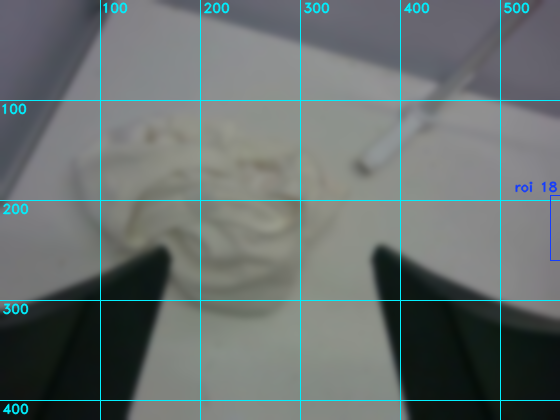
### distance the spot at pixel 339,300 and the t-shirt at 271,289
Best guess: 0.099 metres.

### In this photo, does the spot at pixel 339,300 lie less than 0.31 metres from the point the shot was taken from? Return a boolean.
false

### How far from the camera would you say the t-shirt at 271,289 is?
About 0.377 metres from the camera.

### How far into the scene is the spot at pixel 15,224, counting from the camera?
The depth is 0.376 metres.

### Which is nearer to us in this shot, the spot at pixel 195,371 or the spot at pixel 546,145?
The spot at pixel 195,371 is nearer the lens.

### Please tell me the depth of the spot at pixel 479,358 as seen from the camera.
It's roughly 0.074 metres from the lens.

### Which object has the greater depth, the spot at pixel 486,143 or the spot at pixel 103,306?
That would be the spot at pixel 486,143.

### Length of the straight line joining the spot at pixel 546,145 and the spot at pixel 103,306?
I'd say 0.820 metres.

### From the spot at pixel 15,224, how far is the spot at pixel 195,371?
Just about 0.258 metres.

